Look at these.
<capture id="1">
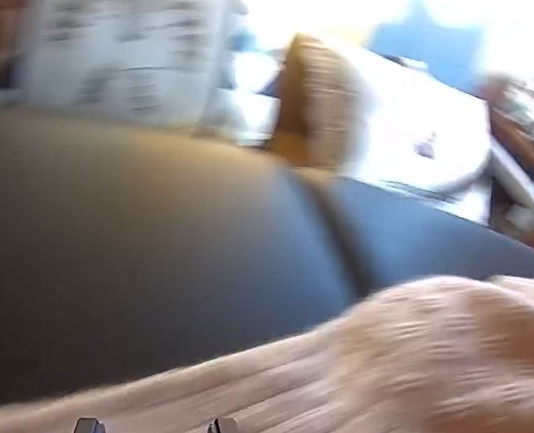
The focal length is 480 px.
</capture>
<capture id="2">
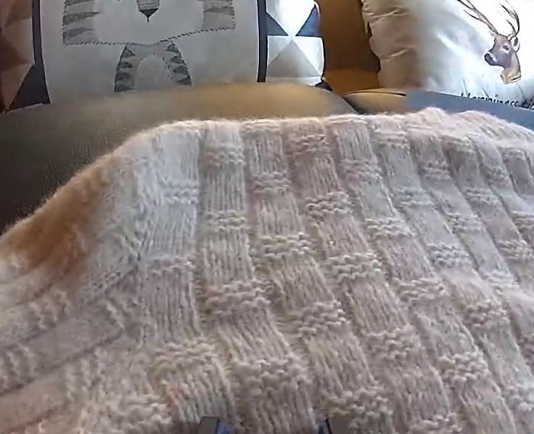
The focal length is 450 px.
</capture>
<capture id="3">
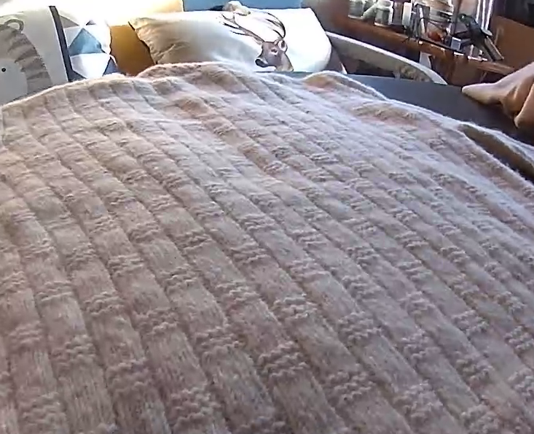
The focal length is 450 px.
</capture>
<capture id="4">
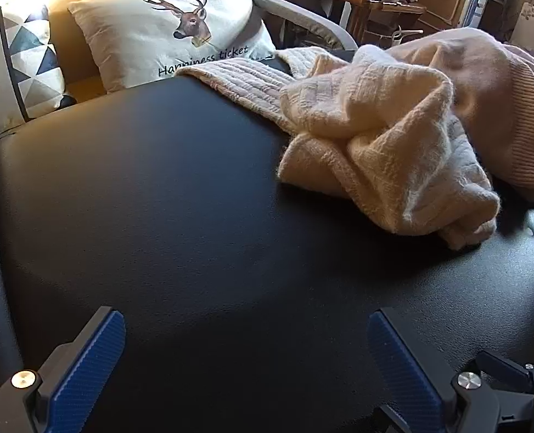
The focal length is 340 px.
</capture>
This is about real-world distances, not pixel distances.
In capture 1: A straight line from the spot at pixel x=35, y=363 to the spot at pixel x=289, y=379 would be 11 cm long.
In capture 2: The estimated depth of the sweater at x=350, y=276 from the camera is 15 cm.
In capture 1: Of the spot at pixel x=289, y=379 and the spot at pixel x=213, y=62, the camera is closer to the spot at pixel x=289, y=379.
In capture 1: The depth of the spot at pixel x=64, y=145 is 31 cm.
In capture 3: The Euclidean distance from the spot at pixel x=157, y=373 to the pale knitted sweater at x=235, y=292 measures 5 cm.
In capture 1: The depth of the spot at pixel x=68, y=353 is 19 cm.
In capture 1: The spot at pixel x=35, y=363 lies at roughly 18 cm from the camera.
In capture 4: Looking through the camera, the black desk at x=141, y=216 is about 28 cm away.
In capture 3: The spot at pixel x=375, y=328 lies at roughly 16 cm from the camera.
